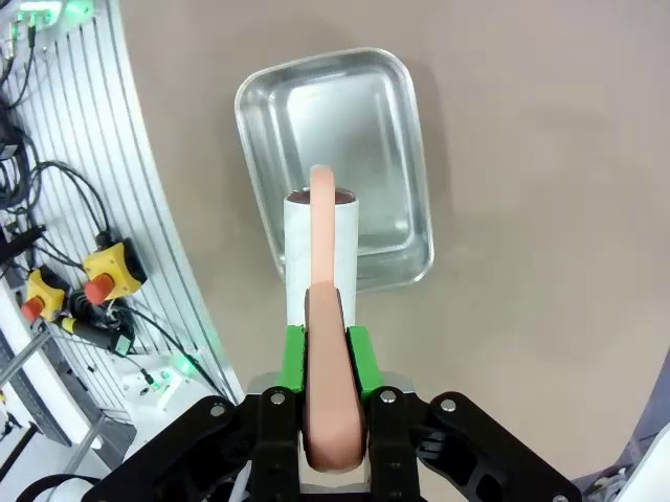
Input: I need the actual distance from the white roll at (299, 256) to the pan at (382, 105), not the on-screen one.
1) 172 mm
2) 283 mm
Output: 1) 172 mm
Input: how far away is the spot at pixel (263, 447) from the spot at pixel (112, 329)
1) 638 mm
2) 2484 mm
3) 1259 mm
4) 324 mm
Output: 1) 638 mm
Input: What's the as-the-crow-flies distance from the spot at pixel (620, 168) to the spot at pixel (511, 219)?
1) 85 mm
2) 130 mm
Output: 2) 130 mm
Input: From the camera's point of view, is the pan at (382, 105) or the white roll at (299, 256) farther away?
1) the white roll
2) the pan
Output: 2) the pan
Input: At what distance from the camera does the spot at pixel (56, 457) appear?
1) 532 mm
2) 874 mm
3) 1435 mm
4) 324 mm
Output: 2) 874 mm
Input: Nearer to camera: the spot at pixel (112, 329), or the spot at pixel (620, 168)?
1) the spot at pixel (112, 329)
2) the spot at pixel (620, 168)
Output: 2) the spot at pixel (620, 168)
